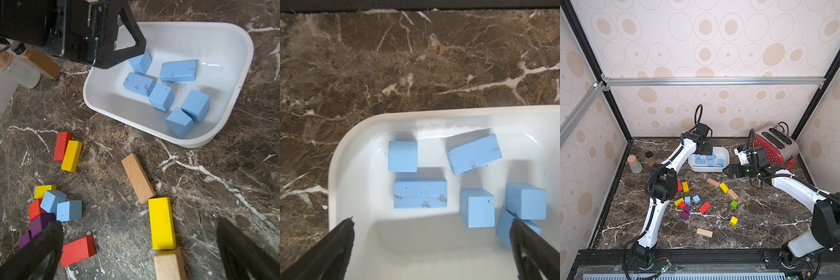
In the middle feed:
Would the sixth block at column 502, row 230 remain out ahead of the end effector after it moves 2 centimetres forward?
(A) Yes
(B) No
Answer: (A) Yes
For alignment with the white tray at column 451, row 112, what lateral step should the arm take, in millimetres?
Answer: right 16 millimetres
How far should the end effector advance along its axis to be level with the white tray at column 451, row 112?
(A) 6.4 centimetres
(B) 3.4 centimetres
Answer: (A) 6.4 centimetres
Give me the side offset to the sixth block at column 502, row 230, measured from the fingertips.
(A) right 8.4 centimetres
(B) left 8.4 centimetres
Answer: (A) right 8.4 centimetres
